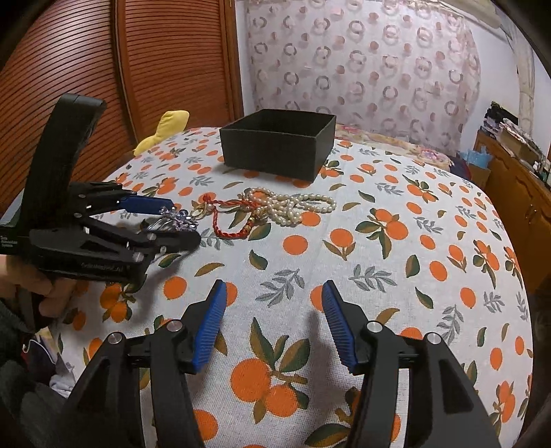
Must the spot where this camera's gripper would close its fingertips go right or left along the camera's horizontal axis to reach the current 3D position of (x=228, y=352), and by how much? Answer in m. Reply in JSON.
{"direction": "left", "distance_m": 0.030}

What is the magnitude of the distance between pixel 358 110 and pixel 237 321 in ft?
6.974

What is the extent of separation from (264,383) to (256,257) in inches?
3.79

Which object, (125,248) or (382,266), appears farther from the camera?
(382,266)

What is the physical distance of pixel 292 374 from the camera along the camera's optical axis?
0.341ft

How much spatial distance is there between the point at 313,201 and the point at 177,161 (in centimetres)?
24.8

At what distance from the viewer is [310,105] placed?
1835 mm

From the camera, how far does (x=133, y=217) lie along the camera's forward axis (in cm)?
21.6

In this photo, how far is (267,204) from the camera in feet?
0.670

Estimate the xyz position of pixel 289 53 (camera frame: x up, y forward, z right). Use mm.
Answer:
(1740, 1511, 144)

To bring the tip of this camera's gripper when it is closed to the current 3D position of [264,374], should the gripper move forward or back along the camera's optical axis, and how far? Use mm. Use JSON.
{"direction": "back", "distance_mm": 25}

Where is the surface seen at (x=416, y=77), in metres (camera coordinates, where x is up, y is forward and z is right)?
(1.367, 1.158, 1.250)

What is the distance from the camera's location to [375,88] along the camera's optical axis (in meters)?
1.441

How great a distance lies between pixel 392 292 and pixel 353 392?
7.8 centimetres

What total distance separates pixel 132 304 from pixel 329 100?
2168 millimetres

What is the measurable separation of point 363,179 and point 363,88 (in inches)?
74.79

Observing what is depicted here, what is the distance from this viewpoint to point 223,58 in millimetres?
948

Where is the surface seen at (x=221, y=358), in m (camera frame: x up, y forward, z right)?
(-0.078, 0.112, -0.032)

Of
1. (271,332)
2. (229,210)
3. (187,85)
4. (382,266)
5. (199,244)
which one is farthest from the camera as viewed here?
(187,85)

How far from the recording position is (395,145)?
3.435 feet

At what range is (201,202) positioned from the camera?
228 millimetres

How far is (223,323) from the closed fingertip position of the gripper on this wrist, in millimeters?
42

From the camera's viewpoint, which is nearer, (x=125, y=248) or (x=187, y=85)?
(x=125, y=248)

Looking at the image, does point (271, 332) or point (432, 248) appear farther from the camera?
point (432, 248)

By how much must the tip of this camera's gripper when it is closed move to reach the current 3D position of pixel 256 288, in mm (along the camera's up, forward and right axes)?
(-3, 20, -14)

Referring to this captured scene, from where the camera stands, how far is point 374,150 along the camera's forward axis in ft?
1.043

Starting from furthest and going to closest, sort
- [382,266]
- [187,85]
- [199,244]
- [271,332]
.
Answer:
[187,85] > [199,244] > [382,266] > [271,332]
